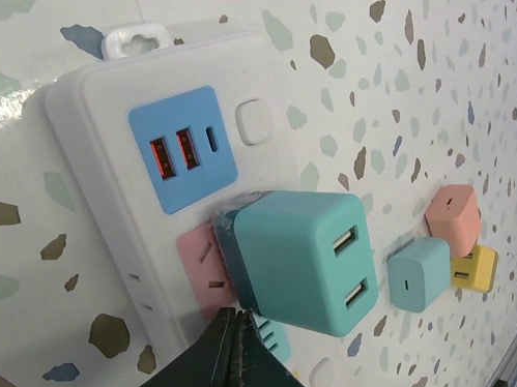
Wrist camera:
[request] how wide would u say the teal plug at x=305, y=263 is
(Unit: centimetres) Round it.
[reply] 4
[request] How far off is the teal plug at x=305, y=263 from whoever took this picture? (Unit: centimetres) Round it.
[reply] 11
